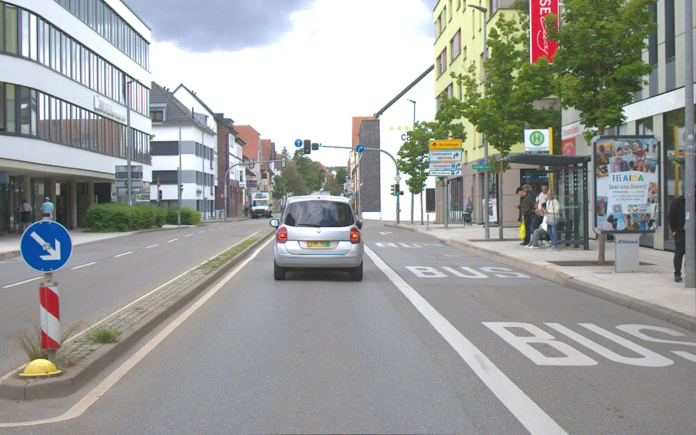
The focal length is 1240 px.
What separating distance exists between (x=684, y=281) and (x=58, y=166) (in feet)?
125

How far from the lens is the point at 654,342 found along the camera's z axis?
13.6 meters

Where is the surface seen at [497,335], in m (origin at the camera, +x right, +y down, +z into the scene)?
(1.72, 1.38, 14.07)

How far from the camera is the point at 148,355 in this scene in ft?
39.0

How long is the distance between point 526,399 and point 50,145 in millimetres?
53339

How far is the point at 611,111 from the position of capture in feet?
84.9

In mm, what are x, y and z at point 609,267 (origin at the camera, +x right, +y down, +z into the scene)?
(5219, 1076, 24615)

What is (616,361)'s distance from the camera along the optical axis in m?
12.0

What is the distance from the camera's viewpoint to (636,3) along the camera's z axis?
25.9 meters

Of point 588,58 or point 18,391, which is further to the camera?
point 588,58

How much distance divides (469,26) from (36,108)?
2887cm

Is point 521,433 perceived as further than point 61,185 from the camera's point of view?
No

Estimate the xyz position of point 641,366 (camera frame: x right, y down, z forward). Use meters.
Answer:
(2.80, 1.44, 11.75)

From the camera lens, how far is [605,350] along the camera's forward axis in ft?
42.2

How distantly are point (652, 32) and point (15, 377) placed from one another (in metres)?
18.8

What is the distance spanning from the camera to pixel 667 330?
14.9m

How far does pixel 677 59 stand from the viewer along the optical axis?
100 ft

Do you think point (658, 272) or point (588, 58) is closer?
point (658, 272)

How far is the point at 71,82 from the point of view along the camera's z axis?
65.3 meters

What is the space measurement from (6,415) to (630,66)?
19.9 metres

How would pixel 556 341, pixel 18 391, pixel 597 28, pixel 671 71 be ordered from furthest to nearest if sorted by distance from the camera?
1. pixel 671 71
2. pixel 597 28
3. pixel 556 341
4. pixel 18 391

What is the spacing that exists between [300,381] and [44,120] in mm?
52169

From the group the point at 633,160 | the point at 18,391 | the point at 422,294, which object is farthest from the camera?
the point at 633,160
